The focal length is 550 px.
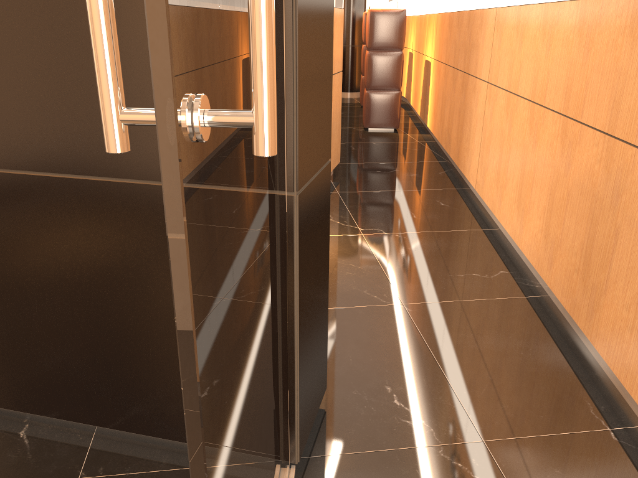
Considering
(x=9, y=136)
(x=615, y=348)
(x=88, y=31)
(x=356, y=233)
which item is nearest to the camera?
(x=88, y=31)

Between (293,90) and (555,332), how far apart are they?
1.90 meters

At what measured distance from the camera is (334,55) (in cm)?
457

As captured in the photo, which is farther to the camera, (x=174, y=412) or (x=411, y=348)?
(x=411, y=348)

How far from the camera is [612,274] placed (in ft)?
7.01

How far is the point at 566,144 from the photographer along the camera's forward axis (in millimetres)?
2623

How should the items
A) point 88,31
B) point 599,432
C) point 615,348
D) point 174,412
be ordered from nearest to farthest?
point 88,31 < point 174,412 < point 599,432 < point 615,348

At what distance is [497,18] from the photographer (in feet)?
12.8

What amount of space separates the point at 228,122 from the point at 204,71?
69mm

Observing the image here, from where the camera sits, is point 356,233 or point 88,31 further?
point 356,233

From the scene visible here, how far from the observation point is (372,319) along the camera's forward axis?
2.68 m

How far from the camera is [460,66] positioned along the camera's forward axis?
16.9 ft

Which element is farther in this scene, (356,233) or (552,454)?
(356,233)

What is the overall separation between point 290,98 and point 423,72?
22.0ft

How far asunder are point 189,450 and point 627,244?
6.32ft

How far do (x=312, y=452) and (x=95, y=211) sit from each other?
3.41 feet

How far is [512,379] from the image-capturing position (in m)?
2.24

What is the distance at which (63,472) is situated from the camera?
5.75ft

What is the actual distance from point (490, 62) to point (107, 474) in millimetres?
3642

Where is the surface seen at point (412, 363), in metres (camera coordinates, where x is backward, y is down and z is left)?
(-2.34, 0.53, -0.39)

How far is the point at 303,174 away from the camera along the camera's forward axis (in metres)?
1.44

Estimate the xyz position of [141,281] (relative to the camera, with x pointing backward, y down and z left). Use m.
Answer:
(-1.61, 0.12, 0.52)

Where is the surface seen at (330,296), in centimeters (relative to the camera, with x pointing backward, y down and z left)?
(-290, 30, -6)
